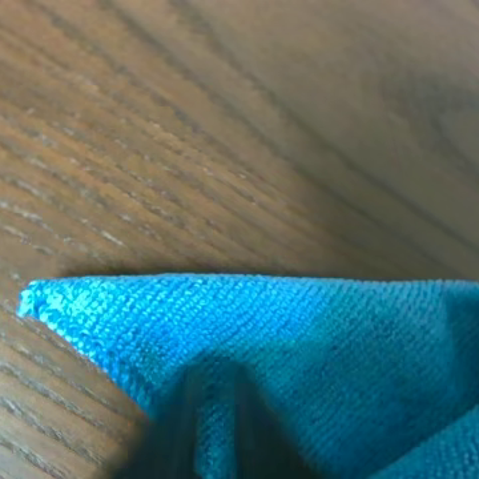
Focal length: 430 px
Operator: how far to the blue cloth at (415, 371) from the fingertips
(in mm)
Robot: 55
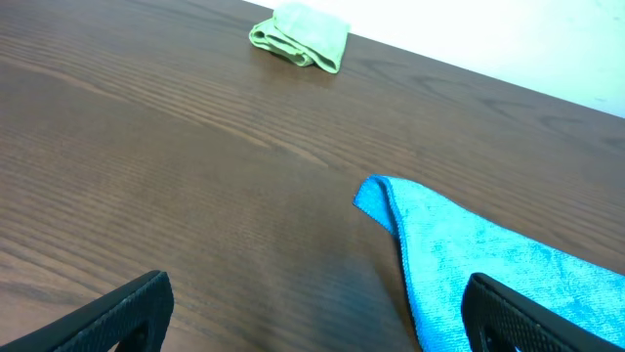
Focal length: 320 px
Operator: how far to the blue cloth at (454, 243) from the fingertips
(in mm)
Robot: 199
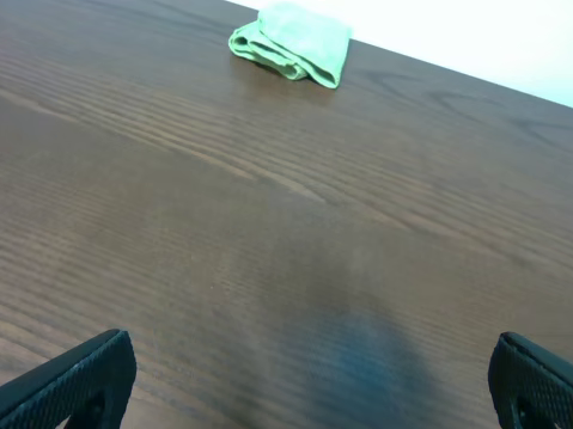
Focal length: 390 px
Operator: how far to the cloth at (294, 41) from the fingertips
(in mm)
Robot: 412
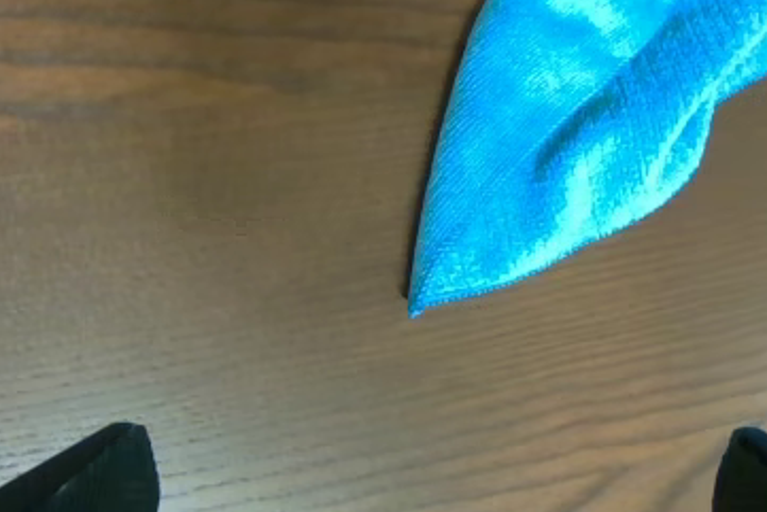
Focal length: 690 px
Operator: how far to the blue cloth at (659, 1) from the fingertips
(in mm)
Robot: 258
